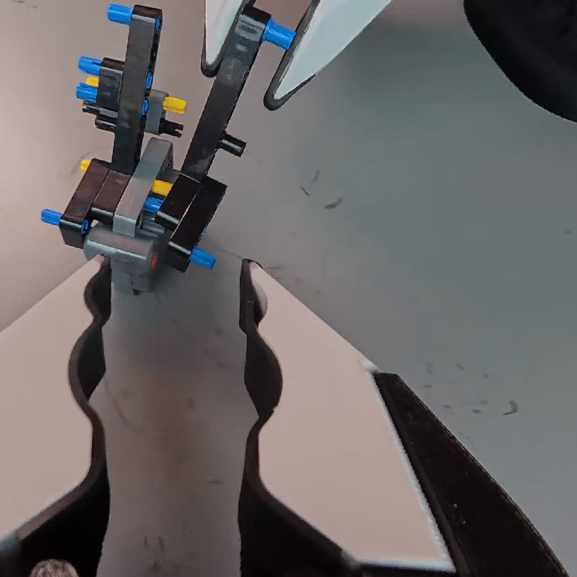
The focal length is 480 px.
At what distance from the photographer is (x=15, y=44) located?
23.1cm

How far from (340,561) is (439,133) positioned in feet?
0.75

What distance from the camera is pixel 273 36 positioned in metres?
0.14

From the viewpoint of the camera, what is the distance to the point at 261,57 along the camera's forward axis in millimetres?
260

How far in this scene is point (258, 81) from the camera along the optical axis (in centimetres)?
25.1

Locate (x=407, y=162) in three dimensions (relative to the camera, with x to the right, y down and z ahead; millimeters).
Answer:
(50, -56, 243)

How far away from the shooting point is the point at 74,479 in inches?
2.55

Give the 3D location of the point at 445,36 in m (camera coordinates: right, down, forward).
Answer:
(0.077, -0.133, 0.292)

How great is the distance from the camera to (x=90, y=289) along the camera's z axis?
0.11 metres

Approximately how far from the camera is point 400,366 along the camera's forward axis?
0.19 meters

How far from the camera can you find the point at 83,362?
0.09 meters

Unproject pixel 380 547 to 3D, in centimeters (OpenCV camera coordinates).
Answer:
(1.1, 3.4, 6.6)

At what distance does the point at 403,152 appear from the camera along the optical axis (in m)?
0.25

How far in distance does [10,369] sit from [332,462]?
0.06m
